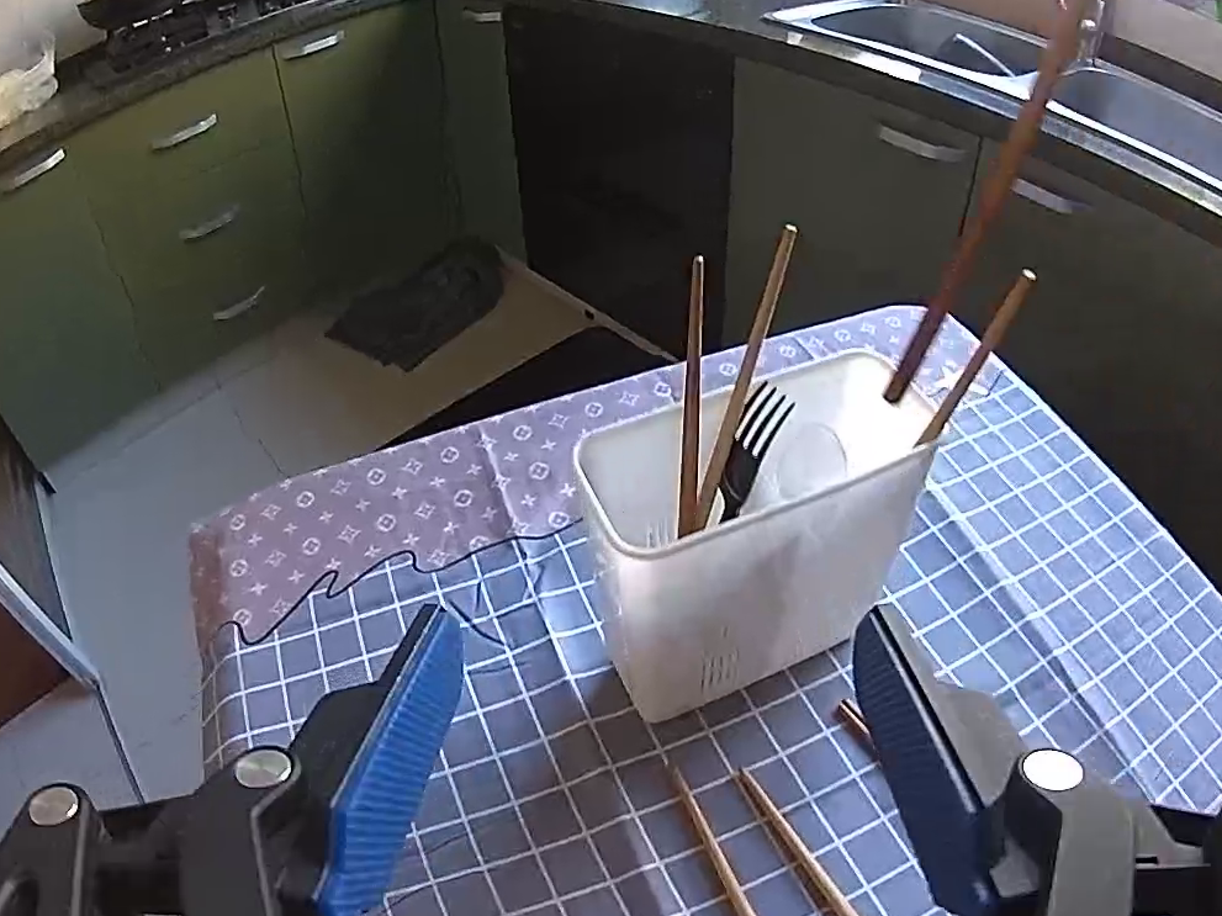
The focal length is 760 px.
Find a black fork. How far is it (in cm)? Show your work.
Pixel: (768, 407)
Opposite edges: (721, 499), (778, 390)
Size in pixels = sqrt((778 - 721)**2 + (499 - 390)**2) = 123 px
Real size ~ 5.2 cm
Distance from the camera = focal length * real size / size in pixels = 760 * 5.2 / 123 = 32.1 cm
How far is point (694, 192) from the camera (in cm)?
125.2
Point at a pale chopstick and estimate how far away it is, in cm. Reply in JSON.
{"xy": [844, 912], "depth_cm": 28.6}
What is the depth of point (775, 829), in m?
0.322
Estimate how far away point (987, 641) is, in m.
0.388
